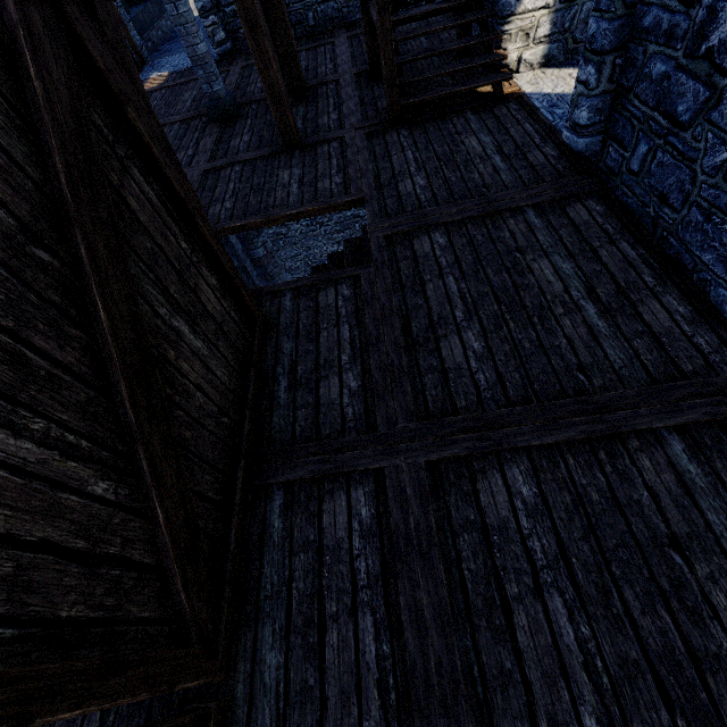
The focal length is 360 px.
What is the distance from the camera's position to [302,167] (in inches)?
242

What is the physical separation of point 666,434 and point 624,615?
4.24ft

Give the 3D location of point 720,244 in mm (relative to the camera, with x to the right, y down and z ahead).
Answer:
(2979, -990, 3031)

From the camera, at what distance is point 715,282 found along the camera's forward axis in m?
3.14

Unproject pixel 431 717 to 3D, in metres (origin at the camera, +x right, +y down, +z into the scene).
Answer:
(0.38, 1.98, 2.03)

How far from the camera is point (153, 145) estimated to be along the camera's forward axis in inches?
95.4

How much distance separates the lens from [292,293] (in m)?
4.36

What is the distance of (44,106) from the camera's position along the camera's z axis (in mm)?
1655

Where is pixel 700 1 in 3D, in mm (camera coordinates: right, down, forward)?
(2649, -2846, 2859)

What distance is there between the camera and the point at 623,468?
8.52 ft

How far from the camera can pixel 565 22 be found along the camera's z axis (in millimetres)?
6027

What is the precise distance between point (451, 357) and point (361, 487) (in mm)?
1449

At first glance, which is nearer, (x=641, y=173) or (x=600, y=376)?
(x=600, y=376)

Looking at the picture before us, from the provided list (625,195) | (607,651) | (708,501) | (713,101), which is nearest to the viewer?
(607,651)

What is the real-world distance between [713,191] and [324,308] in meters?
3.61

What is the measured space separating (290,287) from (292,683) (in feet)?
11.9

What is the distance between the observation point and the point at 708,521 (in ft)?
7.66

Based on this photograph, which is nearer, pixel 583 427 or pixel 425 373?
pixel 583 427

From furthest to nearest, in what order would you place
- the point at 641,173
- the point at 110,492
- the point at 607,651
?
the point at 641,173, the point at 607,651, the point at 110,492

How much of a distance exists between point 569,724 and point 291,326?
3.67 meters

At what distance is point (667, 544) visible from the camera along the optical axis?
7.54 ft

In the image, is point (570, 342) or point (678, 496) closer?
point (678, 496)

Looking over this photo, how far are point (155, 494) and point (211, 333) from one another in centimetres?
139
